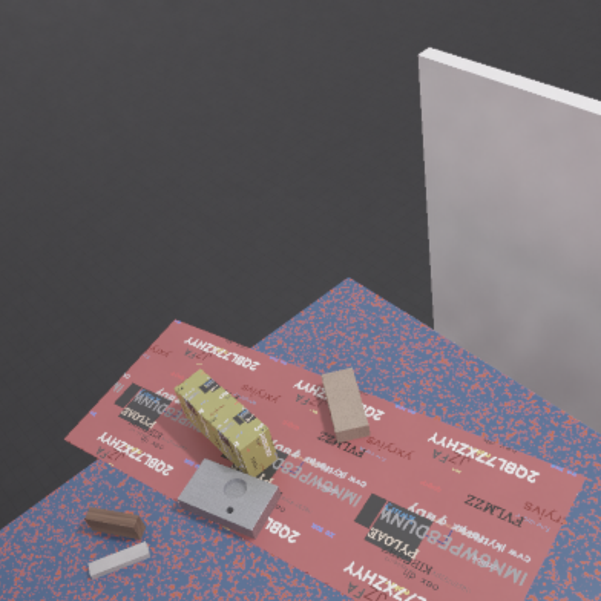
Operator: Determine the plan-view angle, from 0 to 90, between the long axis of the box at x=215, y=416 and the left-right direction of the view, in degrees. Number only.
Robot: 49
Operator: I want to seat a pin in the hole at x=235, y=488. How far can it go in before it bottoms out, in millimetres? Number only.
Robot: 7
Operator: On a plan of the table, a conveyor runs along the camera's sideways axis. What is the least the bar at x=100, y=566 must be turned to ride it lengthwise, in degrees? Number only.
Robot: 20
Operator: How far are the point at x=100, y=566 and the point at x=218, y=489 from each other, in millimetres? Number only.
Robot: 156
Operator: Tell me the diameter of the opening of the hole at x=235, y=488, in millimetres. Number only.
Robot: 28
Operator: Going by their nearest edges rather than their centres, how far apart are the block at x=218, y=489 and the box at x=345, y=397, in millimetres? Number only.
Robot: 93
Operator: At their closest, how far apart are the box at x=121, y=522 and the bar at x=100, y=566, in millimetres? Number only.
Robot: 9
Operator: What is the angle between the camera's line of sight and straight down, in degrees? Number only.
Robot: 47
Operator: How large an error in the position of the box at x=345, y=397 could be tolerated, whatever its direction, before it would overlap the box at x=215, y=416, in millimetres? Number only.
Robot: 71
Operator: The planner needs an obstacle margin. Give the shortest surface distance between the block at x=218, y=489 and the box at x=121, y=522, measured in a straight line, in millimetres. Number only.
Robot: 46
